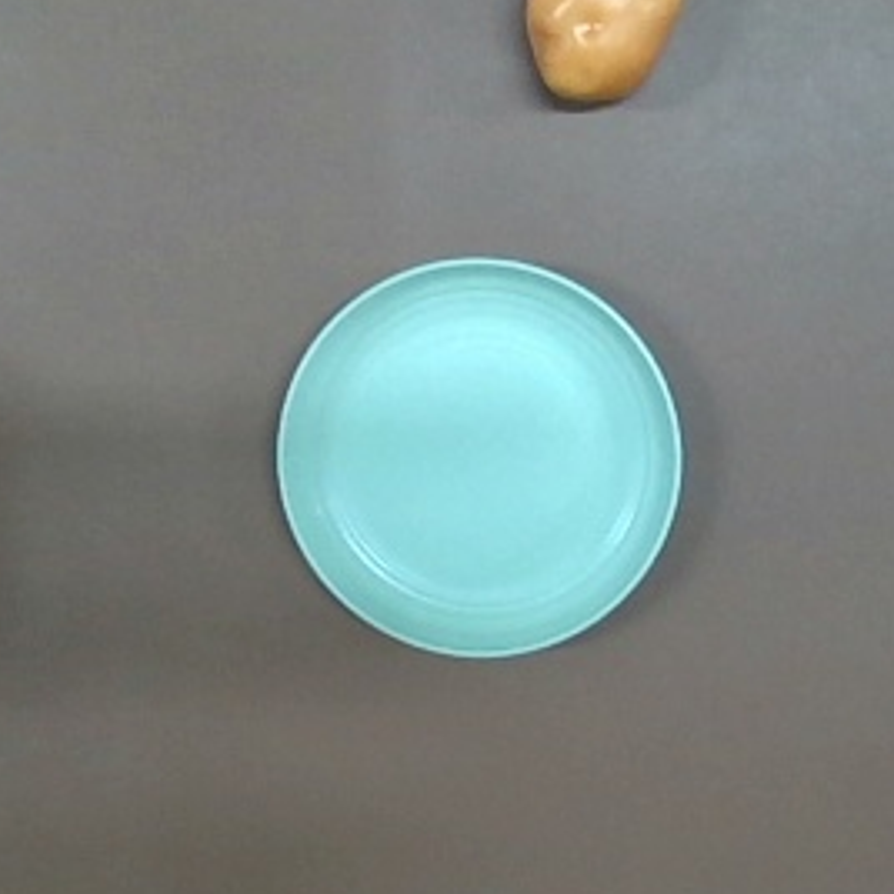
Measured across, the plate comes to 196 mm.
